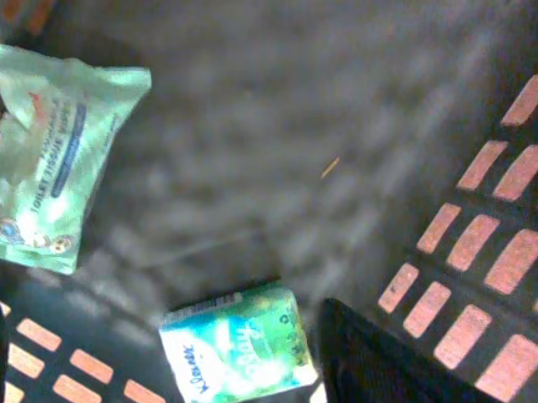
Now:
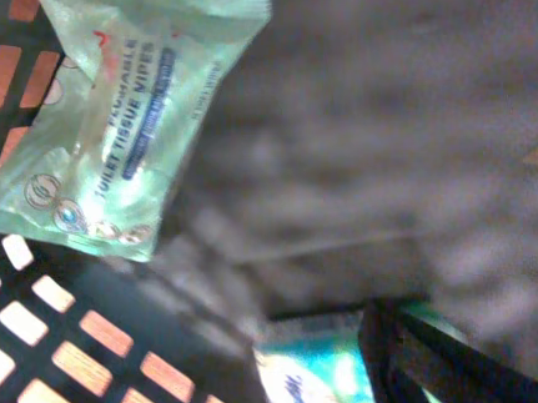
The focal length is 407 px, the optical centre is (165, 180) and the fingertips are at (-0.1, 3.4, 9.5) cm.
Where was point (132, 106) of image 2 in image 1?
[57, 143]
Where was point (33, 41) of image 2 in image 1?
out of view
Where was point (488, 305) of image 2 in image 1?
[315, 278]
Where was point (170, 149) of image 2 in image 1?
[86, 175]
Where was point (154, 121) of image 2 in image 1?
[73, 154]
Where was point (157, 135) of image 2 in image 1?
[76, 164]
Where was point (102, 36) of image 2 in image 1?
[35, 96]
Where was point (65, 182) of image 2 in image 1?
[5, 205]
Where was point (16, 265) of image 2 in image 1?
out of view
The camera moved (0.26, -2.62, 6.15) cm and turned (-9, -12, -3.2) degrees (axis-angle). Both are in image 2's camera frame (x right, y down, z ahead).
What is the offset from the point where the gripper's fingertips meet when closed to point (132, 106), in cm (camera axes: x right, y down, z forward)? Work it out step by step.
Match in image 1: (57, 143)
Lens distortion: small
Corrected for the turn = (57, 143) rotated by (9, 12, 3.2) degrees = (147, 76)
Disparity in y = 76 - 106 = -30 px
Pixels from centre = 76 - 180 = -104 px
Depth = (focal length * move down - pixels from centre * move ahead) / disparity = (407 * (-2.62) - (-104) * 6.15) / (-30) = (-1066.34 - (-639.6)) / (-30) = -426.74 / (-30) = 14.2 cm
Right of the camera = (x - centre x) * depth / focal length = (132 - 165) * 14.2 / 407 = -1.2 cm
Down from the camera = (y - centre y) * depth / focal length = (106 - 180) * 14.2 / 407 = -2.6 cm
From the fingertips = (right, down, depth) - fingertips = (-1.2, -2.6, 14.2) - (-0.1, 3.4, 9.5) = (-1.1, -6.0, 4.7) cm
Is that point where the fingertips would close? no
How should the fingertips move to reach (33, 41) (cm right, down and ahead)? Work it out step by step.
Match in image 1: out of view, so can't triangulate
Estimated depth ~ 15.5 cm
Right of the camera = (x - centre x) * depth / focal length = (33 - 165) * 15.5 / 407 = -5.0 cm
Down from the camera = (y - centre y) * depth / focal length = (41 - 180) * 15.5 / 407 = -5.3 cm
From the fingertips = (right, down, depth) - fingertips = (-5.0, -5.3, 15.5) - (-0.1, 3.4, 9.5) = (-4.9, -8.7, 6.0) cm
Is that point where the fingertips would close? no
